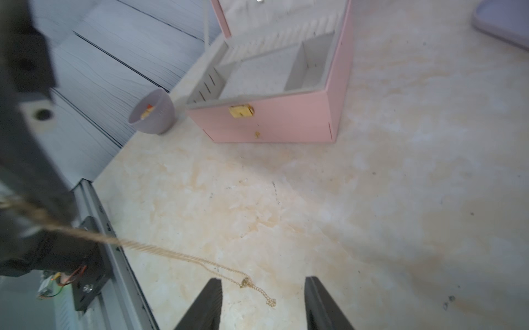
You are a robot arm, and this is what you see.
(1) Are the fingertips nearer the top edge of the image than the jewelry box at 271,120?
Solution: no
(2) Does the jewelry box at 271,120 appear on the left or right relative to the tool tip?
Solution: right
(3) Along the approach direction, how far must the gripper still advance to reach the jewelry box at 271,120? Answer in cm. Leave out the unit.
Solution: 18.8
